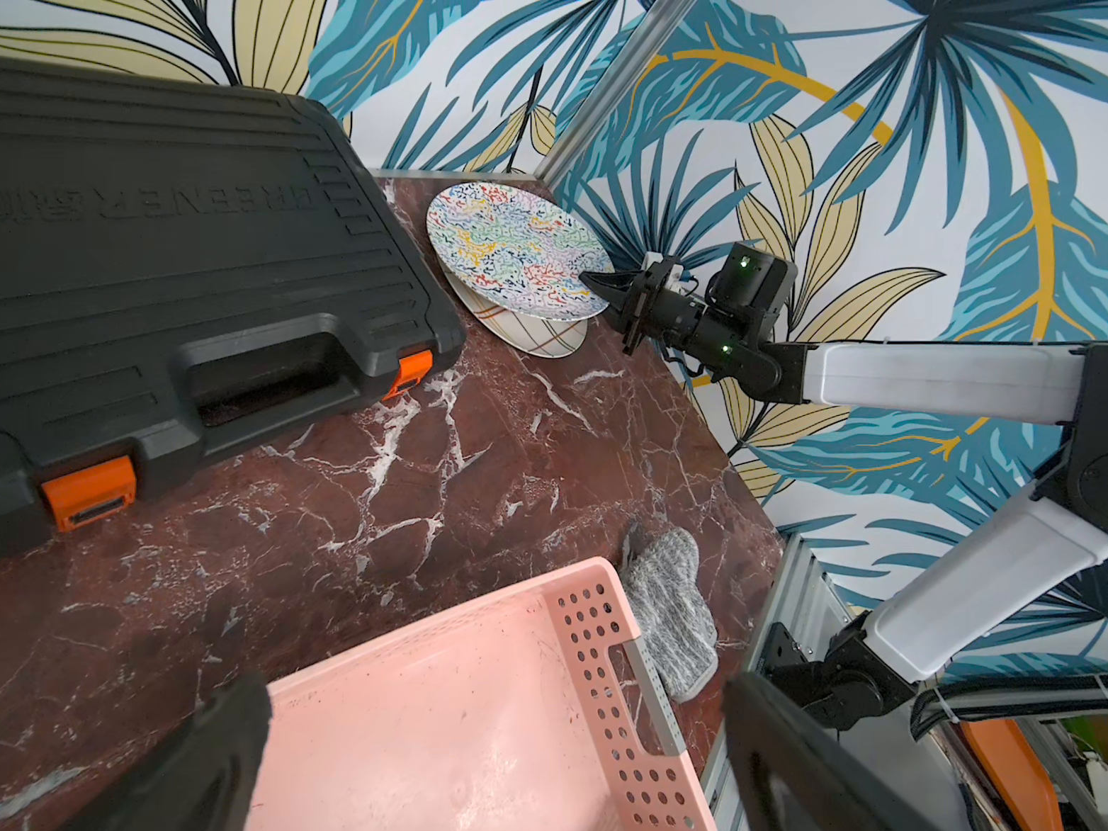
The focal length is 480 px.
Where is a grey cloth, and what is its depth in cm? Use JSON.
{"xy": [657, 574], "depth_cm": 50.3}
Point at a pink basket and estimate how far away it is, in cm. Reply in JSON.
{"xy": [459, 736], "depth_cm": 35.1}
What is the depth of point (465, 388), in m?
0.515
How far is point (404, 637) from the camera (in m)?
0.269
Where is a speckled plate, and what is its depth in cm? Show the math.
Location: (511, 243)
Opposite edges: (428, 212), (577, 276)
Apparent span = sqrt((577 - 428)^2 + (276 - 212)^2) = 162 px
Physical span ≈ 20.5 cm
Depth = focal length * physical span / apparent span = 480 * 20.5 / 162 = 60.7 cm
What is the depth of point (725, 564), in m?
0.649
